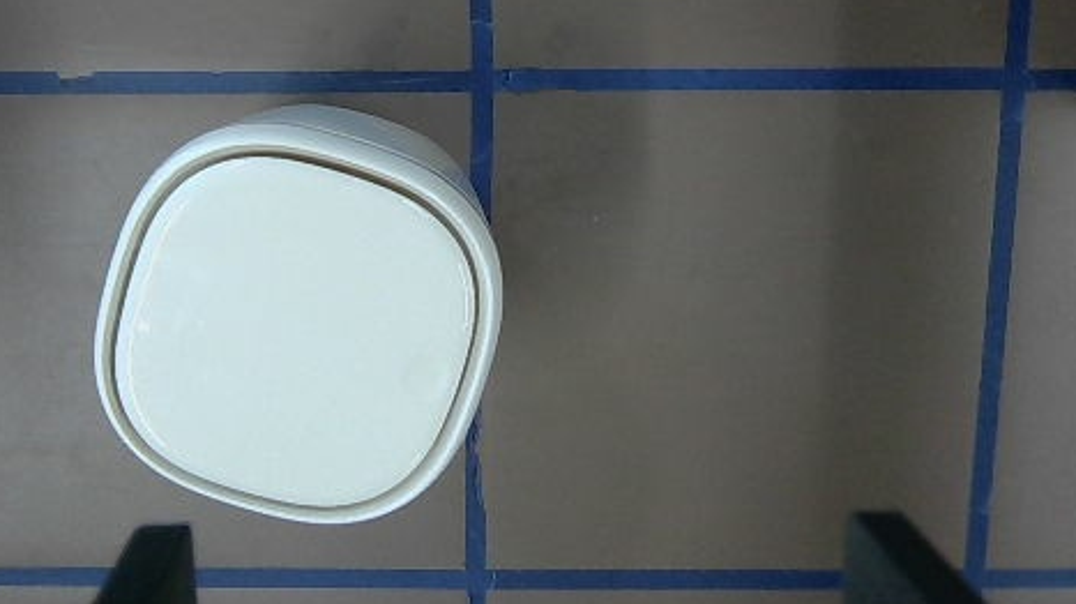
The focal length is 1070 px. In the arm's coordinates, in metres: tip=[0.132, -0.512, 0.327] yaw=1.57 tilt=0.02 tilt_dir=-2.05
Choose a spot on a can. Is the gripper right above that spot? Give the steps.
Can: at (302, 335)
Spot straight below the gripper: (484, 284)
Error right in the picture ≈ -0.060 m
Error up in the picture ≈ -0.016 m
Picture right, in the arm's axes = (cos(yaw), sin(yaw)) = (cos(1.57), sin(1.57)) = (0.001, 1.000)
Picture up, in the arm's axes = (-sin(yaw), cos(yaw)) = (-1.000, 0.001)
Move = error right * picture right + error up * picture up = -0.060 * (0.001, 1.000) + (-0.016) * (-1.000, 0.001) = (0.016, -0.060) m
Target = tip + move = (0.132, -0.512) + (0.016, -0.060) = (0.148, -0.572) m
Length of the move = sqrt(0.016^2 + (-0.060)^2) = 0.062 m
Lined up (within 0.02 m)? 0.062 >= 0.02, so no
